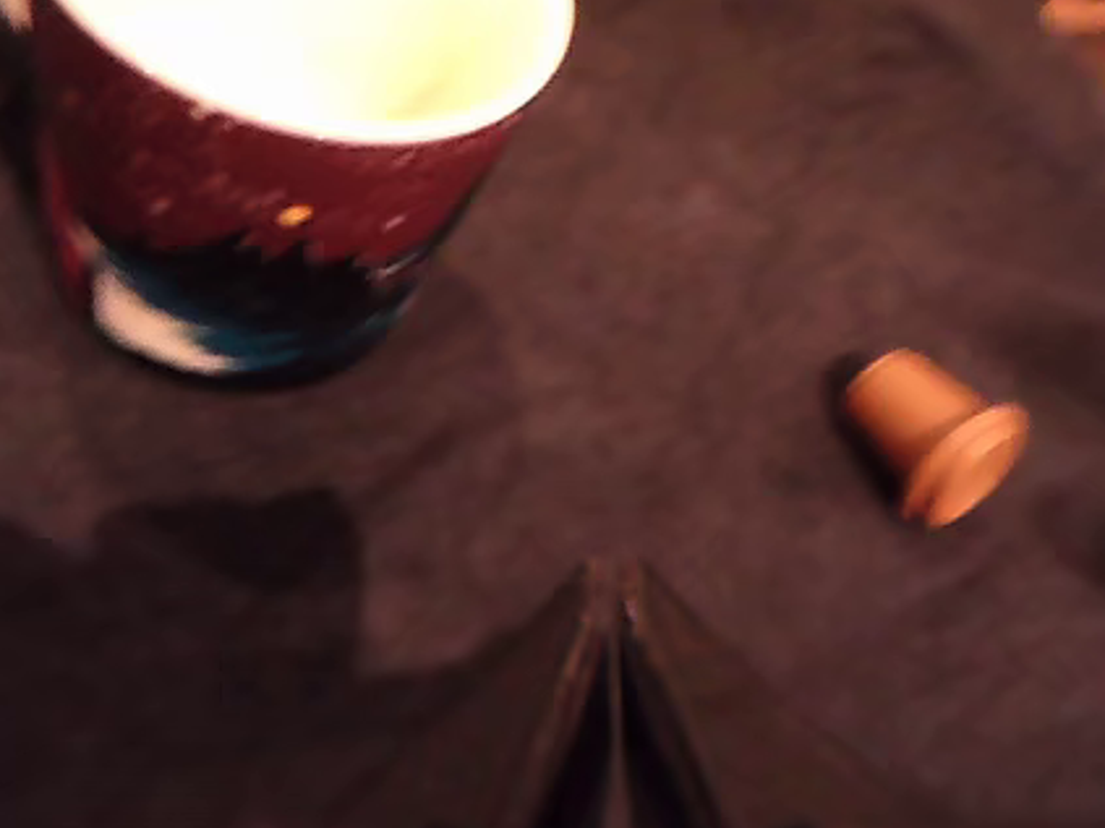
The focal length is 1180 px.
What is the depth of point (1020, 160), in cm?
34.7
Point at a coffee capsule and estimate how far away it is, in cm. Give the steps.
Location: (933, 434)
Opposite edges: (842, 398), (1001, 482)
Size in the image = sqrt((1001 - 842)^2 + (482 - 398)^2) = 180 px
Real size ≈ 3.8 cm
Depth = focal length * real size / size in the image = 1180 * 3.8 / 180 = 24.9 cm
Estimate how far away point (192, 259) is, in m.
0.183
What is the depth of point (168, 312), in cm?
19.6
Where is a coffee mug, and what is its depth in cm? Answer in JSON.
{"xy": [280, 40], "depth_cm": 22.2}
